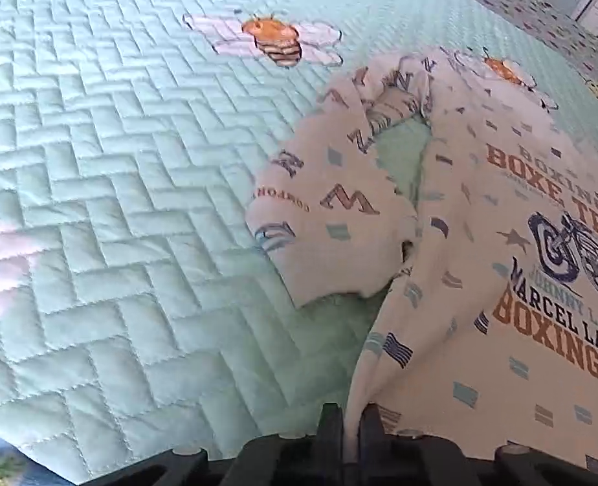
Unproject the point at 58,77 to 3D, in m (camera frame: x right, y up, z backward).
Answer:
(-0.151, 0.106, -0.263)

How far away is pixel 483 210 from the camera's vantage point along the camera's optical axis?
11.91 inches

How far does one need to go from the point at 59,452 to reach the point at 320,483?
9.5 centimetres

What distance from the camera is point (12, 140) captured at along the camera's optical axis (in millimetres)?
216

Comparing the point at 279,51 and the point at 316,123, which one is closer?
the point at 316,123

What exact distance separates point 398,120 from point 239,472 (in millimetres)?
315

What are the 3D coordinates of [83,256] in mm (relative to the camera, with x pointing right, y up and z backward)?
(-89, -4, -184)

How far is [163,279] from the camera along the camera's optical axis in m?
0.19

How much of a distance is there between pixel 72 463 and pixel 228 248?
11.6 centimetres

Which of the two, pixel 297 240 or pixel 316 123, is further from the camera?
pixel 316 123

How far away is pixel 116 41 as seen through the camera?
31.0 centimetres

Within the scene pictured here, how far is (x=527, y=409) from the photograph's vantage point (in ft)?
0.65

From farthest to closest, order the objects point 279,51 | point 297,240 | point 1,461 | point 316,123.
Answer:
point 279,51 → point 316,123 → point 297,240 → point 1,461

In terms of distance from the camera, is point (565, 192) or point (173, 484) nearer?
point (173, 484)

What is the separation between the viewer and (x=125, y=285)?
182mm

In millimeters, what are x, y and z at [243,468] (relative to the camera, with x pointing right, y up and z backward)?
(-11, -42, -83)

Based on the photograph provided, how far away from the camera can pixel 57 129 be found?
233mm

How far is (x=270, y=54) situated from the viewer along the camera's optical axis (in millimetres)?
364

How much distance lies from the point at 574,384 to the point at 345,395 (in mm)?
142

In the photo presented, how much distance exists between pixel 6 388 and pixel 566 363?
0.891 feet

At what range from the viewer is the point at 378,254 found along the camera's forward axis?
23.9cm

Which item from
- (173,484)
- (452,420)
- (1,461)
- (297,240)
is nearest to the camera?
(173,484)

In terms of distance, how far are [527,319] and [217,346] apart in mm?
175
